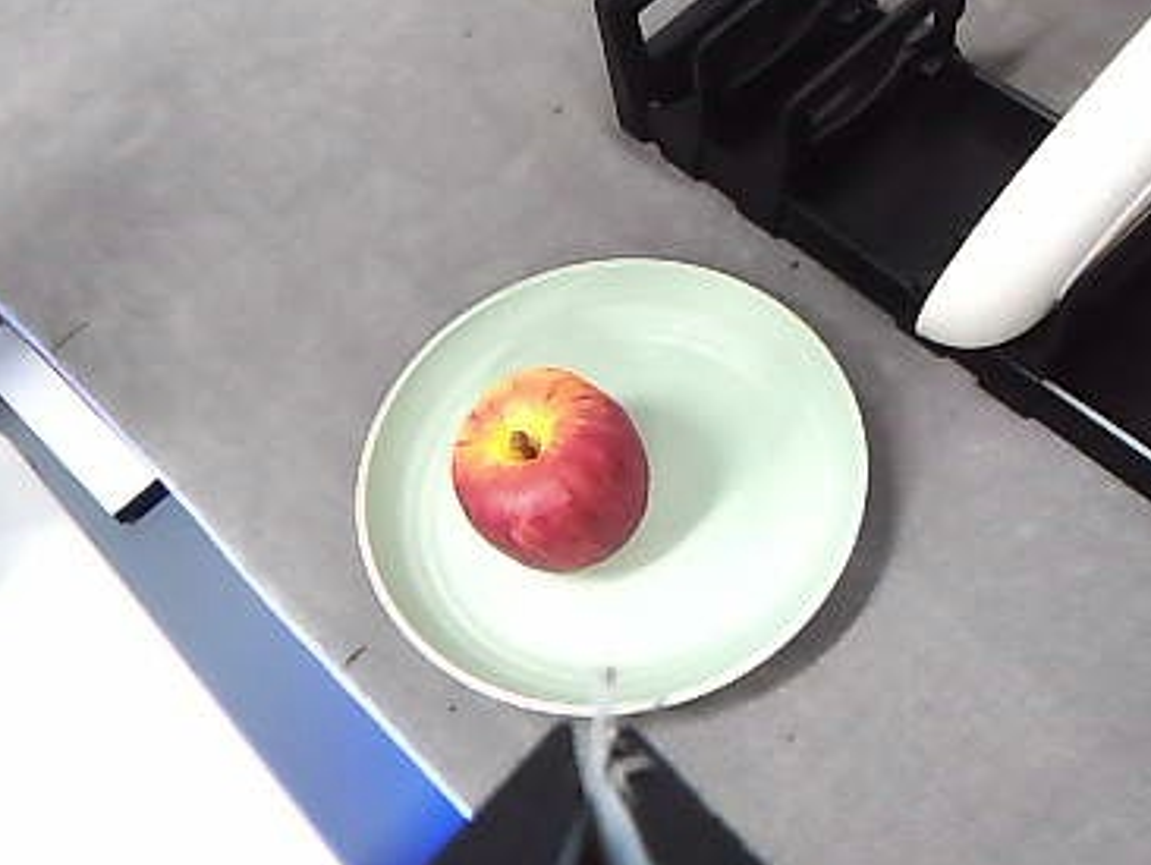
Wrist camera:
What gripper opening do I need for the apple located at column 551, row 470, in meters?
approximately 0.078 m
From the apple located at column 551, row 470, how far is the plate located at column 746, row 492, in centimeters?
approximately 9.1 cm
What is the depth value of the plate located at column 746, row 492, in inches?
approximately 21.9 in
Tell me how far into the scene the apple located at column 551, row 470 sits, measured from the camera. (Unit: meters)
approximately 0.505 m
